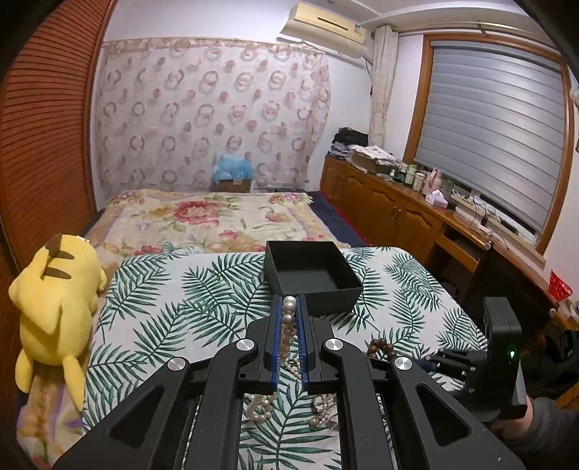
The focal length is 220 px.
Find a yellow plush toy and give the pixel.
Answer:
(54,300)

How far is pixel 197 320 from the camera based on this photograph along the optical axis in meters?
0.28

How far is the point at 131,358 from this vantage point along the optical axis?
202 mm

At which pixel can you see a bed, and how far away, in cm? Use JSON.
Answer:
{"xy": [203, 221], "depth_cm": 109.9}

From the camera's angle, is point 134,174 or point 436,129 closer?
point 436,129

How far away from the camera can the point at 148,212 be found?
103.2cm

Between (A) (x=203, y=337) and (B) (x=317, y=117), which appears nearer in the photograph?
(A) (x=203, y=337)

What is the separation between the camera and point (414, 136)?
5.457 ft

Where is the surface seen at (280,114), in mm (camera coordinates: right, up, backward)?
(-81, 1285, -1897)

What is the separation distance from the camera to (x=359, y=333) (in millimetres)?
312

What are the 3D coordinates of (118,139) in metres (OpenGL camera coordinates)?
(-1.567, 0.985, -1.412)

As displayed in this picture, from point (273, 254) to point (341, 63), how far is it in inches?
97.63

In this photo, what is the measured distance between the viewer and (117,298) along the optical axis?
269mm

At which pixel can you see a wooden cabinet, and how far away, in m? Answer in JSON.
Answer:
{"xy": [393, 213], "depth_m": 1.540}

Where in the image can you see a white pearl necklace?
(288,318)

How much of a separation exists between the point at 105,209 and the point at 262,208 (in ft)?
3.27

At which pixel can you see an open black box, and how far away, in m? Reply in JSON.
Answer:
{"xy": [311, 275], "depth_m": 0.413}

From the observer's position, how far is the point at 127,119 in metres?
1.35

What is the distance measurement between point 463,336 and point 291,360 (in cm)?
35.2

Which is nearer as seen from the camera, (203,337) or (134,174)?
(203,337)

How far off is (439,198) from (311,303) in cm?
147.0

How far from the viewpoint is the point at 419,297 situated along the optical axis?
0.40 m

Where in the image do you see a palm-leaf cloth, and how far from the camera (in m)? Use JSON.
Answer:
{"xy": [174, 307], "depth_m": 0.289}
